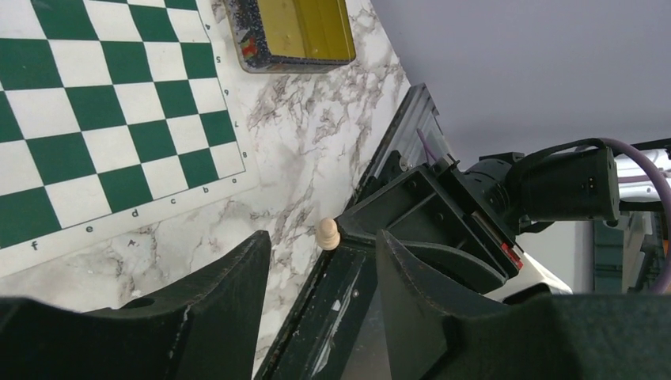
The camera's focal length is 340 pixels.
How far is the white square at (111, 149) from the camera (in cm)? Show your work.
Physical size ≈ 3.6 cm
Opposite edges: (106, 128), (116, 168)
Size in pixels = √((116 - 106)² + (168 - 128)²) = 41 px
Distance = focal length · physical size / size in pixels = 340 · 3.6 / 41 = 29.9 cm
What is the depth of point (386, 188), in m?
0.236
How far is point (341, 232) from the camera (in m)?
0.211
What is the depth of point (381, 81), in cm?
66.2
